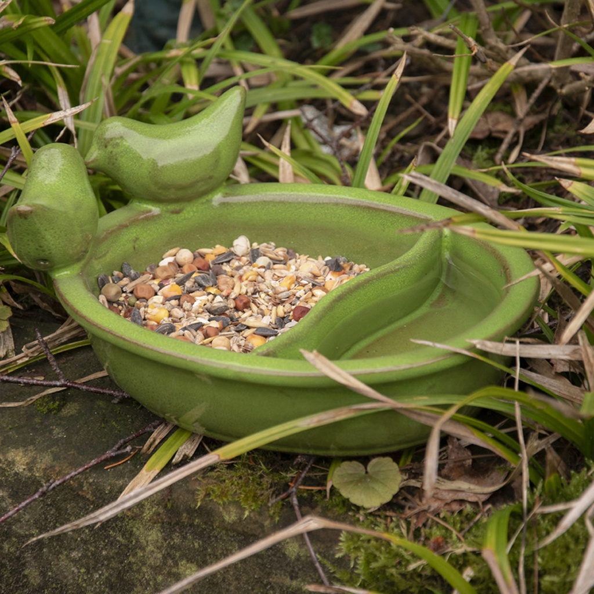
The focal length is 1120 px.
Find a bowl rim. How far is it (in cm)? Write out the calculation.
Location: (298, 368)
Edge pixels: (63, 304), (537, 290)
Apparent size = √((537 - 63)² + (304 - 290)²) = 474 px
Actual size ≈ 23.0 cm
Distance = focal length × actual size / apparent size = 1120 × 23.0 / 474 = 54.3 cm
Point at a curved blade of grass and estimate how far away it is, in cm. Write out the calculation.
Location: (216, 459)
Edge pixels: (28, 542), (385, 405)
Apparent size = √((385 - 28)² + (542 - 405)²) = 382 px
Actual size ≈ 17.4 cm
Distance = focal length × actual size / apparent size = 1120 × 17.4 / 382 = 51.0 cm
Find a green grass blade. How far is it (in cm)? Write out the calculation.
Location: (467, 127)
Edge pixels: (422, 199), (522, 51)
Apparent size = √((522 - 422)² + (199 - 51)²) = 179 px
Actual size ≈ 11.3 cm
Distance = focal length × actual size / apparent size = 1120 × 11.3 / 179 = 70.7 cm
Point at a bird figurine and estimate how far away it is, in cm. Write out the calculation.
Location: (171, 151)
Edge pixels: (90, 168), (241, 133)
Apparent size = √((241 - 90)² + (168 - 133)²) = 155 px
Actual size ≈ 8.8 cm
Distance = focal length × actual size / apparent size = 1120 × 8.8 / 155 = 63.6 cm
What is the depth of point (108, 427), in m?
0.602
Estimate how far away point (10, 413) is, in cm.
61.6
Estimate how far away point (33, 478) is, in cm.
58.2
